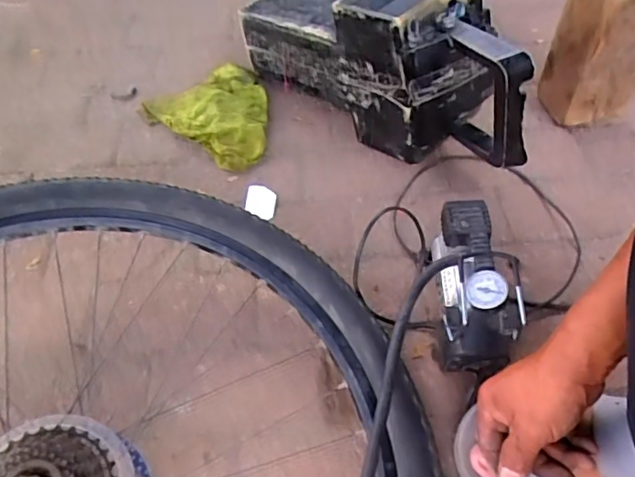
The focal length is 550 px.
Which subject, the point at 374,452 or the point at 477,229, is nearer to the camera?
the point at 374,452

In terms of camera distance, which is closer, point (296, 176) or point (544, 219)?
point (544, 219)

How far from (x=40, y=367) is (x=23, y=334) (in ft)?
0.17

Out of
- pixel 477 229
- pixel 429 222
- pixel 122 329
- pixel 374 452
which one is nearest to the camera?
pixel 374 452

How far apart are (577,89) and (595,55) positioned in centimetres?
5.2

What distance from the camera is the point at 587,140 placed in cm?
79.3

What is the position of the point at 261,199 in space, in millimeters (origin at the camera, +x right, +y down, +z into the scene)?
(-76, -53, 747)

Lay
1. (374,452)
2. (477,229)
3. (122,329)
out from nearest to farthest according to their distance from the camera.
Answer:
(374,452) → (477,229) → (122,329)

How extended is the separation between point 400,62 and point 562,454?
43.5 cm

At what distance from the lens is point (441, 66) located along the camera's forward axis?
0.64 meters

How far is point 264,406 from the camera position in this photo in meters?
0.58

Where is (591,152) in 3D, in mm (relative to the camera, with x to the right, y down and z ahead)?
(383, -120, 766)

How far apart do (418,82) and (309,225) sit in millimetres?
222

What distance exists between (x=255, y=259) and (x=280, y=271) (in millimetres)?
30

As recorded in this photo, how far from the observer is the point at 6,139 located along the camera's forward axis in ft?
2.73

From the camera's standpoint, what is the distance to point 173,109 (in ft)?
2.75

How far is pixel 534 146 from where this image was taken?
77.1 centimetres

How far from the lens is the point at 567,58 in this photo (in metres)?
0.73

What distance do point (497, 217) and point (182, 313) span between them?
0.41m

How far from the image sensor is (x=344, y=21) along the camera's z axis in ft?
2.15

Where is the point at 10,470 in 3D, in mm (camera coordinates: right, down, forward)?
(-231, 175, 412)

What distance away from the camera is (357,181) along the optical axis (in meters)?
0.76
